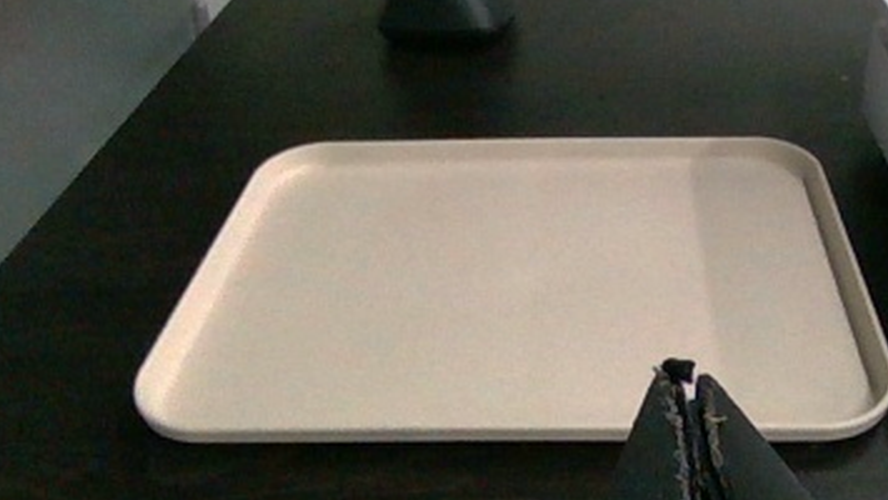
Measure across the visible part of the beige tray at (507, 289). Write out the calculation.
Actual span: about 30.9 cm
Edge pixels: (185, 291), (863, 288)
Span in the image = sqrt((863 - 185)^2 + (291 - 288)^2) = 678 px
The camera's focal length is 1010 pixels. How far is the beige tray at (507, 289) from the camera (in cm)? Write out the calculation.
Distance from the camera = focal length * actual span / span in the image = 1010 * 30.9 / 678 = 46.0 cm
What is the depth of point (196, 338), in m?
0.449
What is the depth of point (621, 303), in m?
0.462
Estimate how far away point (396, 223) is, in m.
0.527
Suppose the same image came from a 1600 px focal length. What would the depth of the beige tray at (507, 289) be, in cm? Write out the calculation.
Distance from the camera = focal length * actual span / span in the image = 1600 * 30.9 / 678 = 72.9 cm
